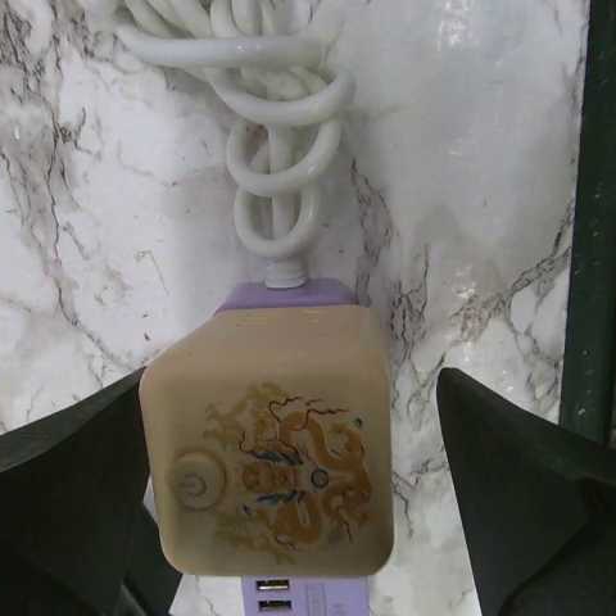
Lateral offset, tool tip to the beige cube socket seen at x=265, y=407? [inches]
0.2 inches left

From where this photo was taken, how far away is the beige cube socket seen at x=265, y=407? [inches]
about 4.2 inches

